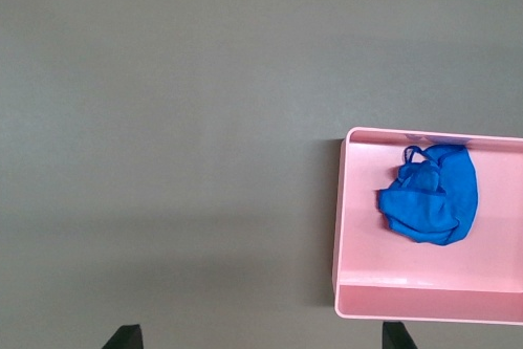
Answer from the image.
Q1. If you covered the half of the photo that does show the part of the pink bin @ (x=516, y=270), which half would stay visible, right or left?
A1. Left

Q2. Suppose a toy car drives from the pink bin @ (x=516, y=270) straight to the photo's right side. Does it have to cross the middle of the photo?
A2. No

